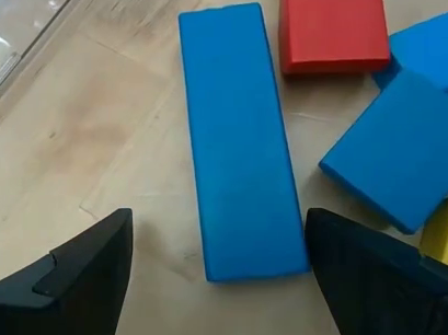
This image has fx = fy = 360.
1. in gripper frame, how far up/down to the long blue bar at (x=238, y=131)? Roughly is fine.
up: 1 inch
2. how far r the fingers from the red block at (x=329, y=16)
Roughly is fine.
3 inches
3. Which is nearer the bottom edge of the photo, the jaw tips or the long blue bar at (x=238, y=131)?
the jaw tips
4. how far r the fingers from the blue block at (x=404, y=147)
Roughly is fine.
2 inches
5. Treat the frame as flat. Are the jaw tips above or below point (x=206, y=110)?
below
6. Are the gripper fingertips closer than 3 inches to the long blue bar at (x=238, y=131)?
yes
